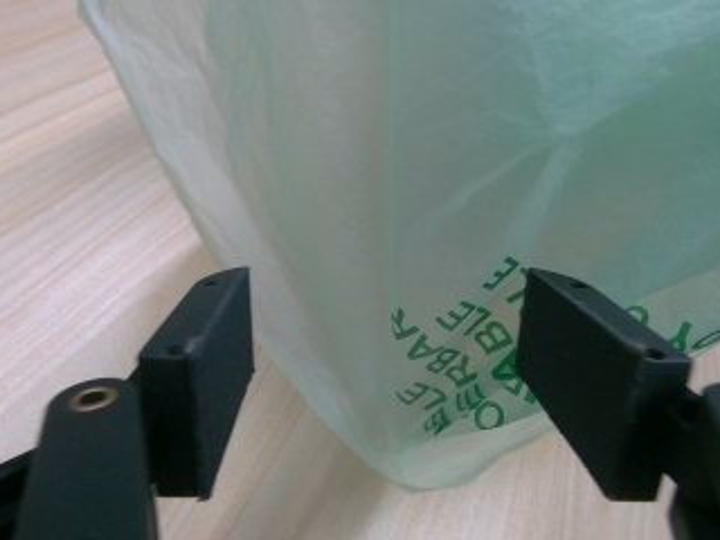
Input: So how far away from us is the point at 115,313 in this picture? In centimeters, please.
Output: 17.4 centimeters
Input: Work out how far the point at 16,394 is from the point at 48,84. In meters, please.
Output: 0.160 meters
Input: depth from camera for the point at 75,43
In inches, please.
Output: 10.1 inches
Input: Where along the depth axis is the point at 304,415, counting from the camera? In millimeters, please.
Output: 174 millimeters
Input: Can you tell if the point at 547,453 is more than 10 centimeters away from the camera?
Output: yes
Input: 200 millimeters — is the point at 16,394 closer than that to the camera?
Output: yes
